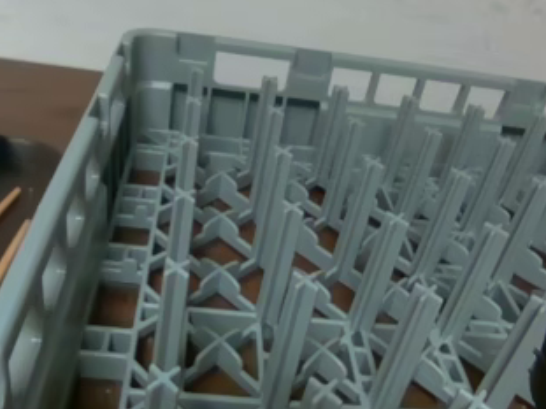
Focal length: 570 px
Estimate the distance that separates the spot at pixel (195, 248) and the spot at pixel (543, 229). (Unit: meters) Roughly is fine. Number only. 0.26
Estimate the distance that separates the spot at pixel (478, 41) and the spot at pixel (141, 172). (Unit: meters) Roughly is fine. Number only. 0.38
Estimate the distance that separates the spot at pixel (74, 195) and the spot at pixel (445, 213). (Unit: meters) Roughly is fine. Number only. 0.22
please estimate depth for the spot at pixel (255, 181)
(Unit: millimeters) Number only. 413
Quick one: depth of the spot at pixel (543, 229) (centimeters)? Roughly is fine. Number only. 44
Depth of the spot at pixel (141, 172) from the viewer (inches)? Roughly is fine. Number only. 16
